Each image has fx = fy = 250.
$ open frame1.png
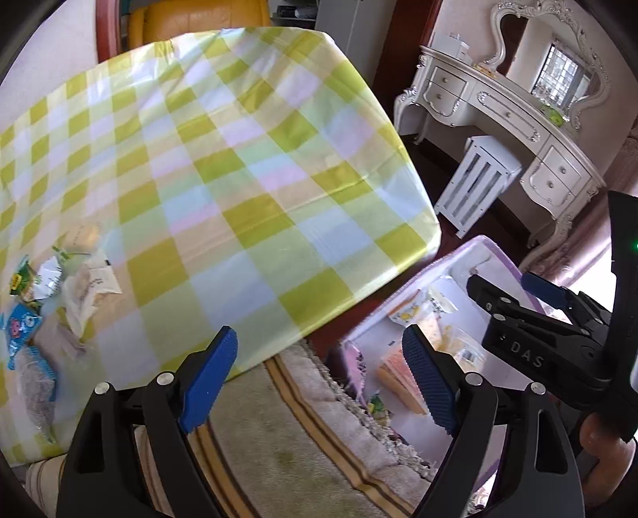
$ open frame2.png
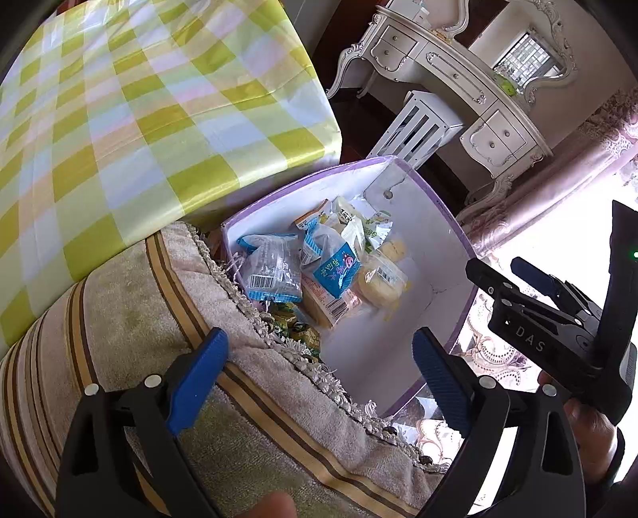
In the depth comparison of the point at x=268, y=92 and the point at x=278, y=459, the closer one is the point at x=278, y=459.
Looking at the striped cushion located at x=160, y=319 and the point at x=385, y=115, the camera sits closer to the striped cushion located at x=160, y=319.
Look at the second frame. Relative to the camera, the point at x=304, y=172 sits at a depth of two hundred sixty-four millimetres.
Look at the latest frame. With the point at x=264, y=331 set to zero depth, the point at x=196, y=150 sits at forty-nine millimetres.
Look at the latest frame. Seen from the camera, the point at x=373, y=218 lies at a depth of three hundred sixty-three millimetres.
